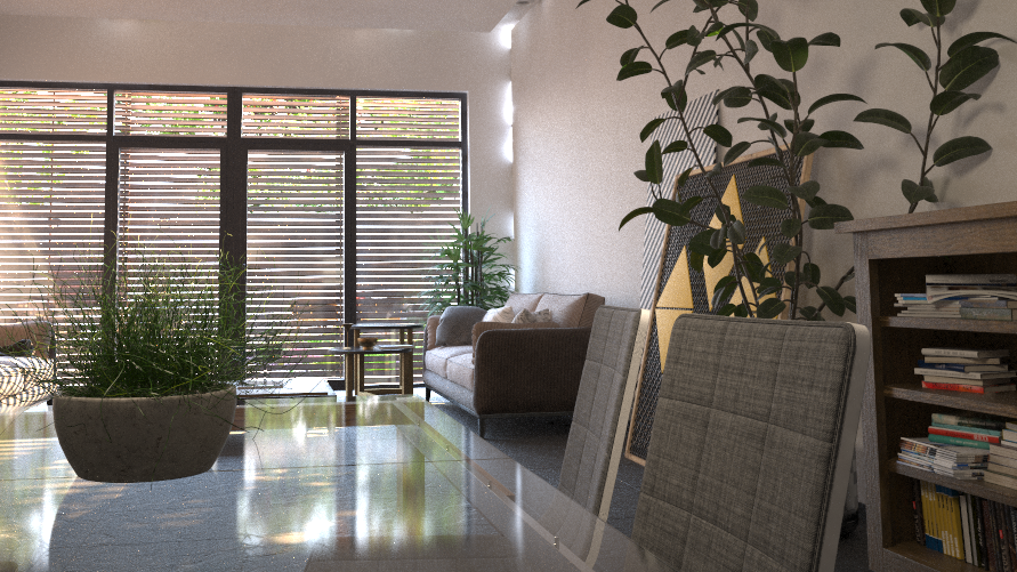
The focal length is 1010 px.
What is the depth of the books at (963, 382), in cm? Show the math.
Opposite edges: (922, 381), (1009, 384)
Actual span: about 28.1 cm
Span in the image = sqrt((1009 - 922)^2 + (384 - 381)^2) = 87 px
Distance = focal length * actual span / span in the image = 1010 * 28.1 / 87 = 326.2 cm
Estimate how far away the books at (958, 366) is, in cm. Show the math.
Opposite edges: (919, 365), (1008, 368)
Actual span: about 28.9 cm
Span in the image = sqrt((1008 - 919)^2 + (368 - 365)^2) = 89 px
Distance = focal length * actual span / span in the image = 1010 * 28.9 / 89 = 328.0 cm
